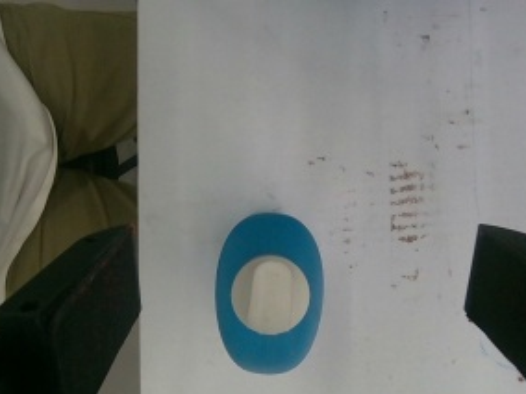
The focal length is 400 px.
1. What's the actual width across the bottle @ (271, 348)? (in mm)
52
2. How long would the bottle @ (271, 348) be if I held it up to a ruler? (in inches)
3.1
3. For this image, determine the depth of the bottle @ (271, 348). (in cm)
19.1
